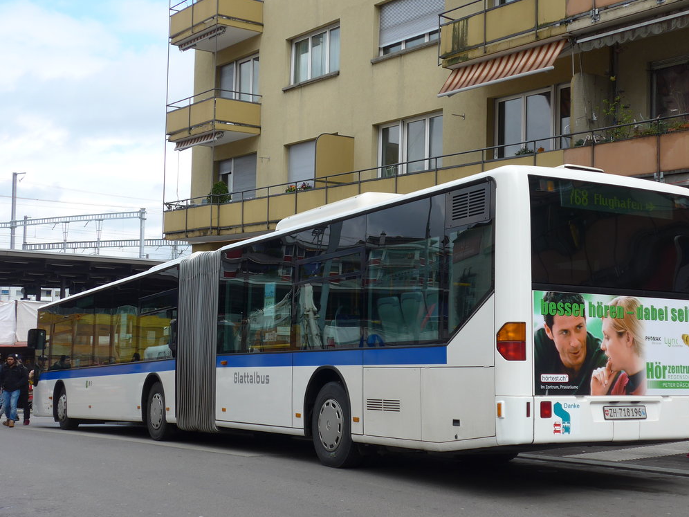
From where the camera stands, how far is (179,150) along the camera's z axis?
3133 cm

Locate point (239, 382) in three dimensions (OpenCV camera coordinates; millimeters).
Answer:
(-1468, 1736, 13924)

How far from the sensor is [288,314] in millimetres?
12686

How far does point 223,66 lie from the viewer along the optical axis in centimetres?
3183

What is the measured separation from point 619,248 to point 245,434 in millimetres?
9903

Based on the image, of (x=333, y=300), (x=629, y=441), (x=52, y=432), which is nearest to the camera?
(x=629, y=441)

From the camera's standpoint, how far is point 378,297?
10665mm

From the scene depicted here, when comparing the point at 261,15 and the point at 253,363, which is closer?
the point at 253,363

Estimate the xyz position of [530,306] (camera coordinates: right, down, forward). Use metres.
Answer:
(1.66, 0.43, 8.77)

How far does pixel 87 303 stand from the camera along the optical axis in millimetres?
20301

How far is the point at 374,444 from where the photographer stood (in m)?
11.0

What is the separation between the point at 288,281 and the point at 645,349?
4.95 metres

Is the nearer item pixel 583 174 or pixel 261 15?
pixel 583 174

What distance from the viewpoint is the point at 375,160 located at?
24883 millimetres

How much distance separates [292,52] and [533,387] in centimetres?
2133

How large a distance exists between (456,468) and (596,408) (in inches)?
121

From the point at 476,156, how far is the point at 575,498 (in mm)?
13345

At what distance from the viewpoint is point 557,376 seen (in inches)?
348

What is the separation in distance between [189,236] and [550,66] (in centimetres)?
1516

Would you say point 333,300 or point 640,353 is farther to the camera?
point 333,300

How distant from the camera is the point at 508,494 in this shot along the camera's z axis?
929cm

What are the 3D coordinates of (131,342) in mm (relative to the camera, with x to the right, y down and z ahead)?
(-3836, 1506, 17918)

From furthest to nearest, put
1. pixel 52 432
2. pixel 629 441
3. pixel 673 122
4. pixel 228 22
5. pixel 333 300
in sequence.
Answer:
1. pixel 228 22
2. pixel 52 432
3. pixel 673 122
4. pixel 333 300
5. pixel 629 441
